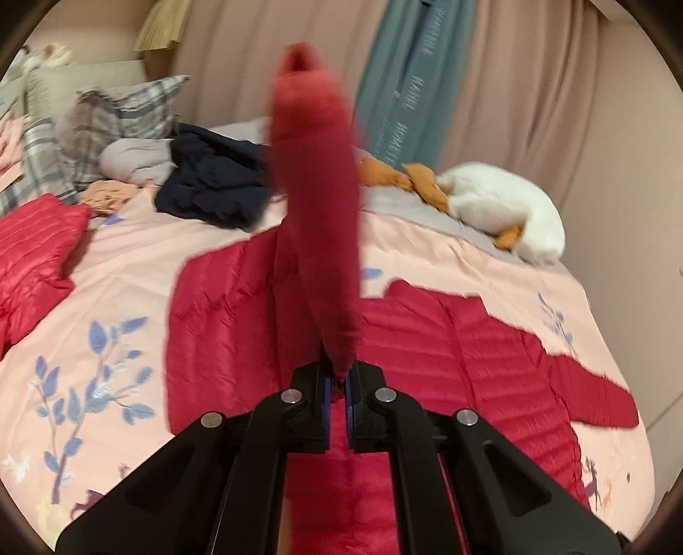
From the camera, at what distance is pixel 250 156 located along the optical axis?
47.2 cm

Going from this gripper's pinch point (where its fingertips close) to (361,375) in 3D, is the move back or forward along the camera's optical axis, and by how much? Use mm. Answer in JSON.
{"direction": "back", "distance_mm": 42}

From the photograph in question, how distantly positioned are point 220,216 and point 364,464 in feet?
1.54

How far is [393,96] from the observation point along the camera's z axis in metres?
1.06

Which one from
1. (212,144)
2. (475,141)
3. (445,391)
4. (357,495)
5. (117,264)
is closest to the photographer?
(357,495)

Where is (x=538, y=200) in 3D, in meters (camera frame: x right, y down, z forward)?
(0.601, -0.224, 0.589)

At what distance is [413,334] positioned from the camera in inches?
12.63

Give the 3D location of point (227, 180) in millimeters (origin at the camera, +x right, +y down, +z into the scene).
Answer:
(-216, -184, 453)

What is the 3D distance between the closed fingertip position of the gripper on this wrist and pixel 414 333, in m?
0.22

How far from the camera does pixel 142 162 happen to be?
483mm

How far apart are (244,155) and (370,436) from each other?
0.54m

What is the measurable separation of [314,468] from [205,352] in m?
0.15

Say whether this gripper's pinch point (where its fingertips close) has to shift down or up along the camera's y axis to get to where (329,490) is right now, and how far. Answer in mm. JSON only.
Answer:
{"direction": "down", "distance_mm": 144}

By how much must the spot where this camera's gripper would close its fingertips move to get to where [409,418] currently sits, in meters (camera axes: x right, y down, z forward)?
(0.021, 0.006, -0.066)

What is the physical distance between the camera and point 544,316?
52.0cm

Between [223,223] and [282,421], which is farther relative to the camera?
[223,223]

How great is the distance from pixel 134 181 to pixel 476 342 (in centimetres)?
80.9

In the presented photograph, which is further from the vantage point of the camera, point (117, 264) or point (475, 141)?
point (475, 141)

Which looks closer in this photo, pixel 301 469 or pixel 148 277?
pixel 301 469

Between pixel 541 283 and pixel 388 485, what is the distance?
0.70 m

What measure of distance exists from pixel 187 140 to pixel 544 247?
95.9 centimetres

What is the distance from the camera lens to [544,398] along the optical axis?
0.881 feet

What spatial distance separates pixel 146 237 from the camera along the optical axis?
38.6 centimetres

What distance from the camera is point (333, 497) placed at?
156 millimetres

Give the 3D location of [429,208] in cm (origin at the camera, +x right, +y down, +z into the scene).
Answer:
(27.0, -19.5, 71.8)

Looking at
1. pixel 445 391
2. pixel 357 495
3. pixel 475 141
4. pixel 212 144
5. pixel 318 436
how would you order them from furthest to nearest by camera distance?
pixel 475 141, pixel 212 144, pixel 445 391, pixel 357 495, pixel 318 436

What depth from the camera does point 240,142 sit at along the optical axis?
1.567 ft
